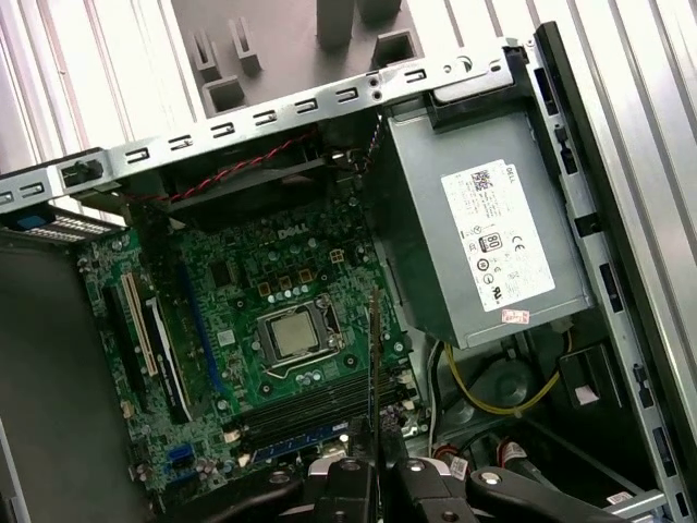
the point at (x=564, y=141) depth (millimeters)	230
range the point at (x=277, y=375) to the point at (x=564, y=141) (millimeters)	272
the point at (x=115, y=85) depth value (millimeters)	383
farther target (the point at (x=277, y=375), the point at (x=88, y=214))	point at (x=277, y=375)
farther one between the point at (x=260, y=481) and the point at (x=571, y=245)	point at (x=571, y=245)
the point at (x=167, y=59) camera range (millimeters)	386
